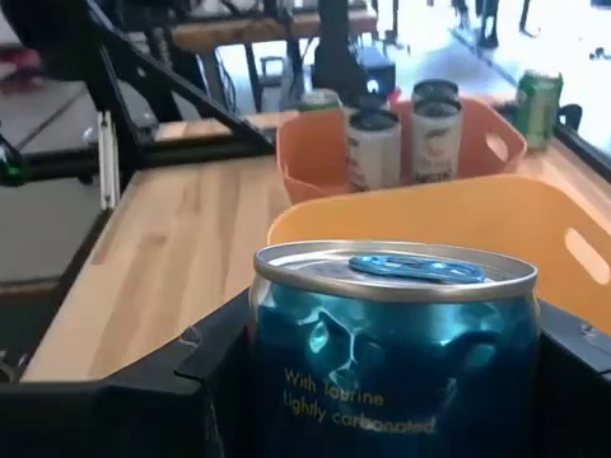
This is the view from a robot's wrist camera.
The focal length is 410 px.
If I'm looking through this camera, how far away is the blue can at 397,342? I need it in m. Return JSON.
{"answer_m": 0.05}
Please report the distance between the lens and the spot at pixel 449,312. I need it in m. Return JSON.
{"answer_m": 0.05}
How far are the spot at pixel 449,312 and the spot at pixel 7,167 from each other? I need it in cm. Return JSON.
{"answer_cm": 86}
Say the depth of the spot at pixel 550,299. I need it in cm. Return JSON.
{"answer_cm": 38}
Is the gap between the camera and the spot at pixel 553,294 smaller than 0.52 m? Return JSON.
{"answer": true}
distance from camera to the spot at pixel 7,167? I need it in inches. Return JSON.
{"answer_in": 29}
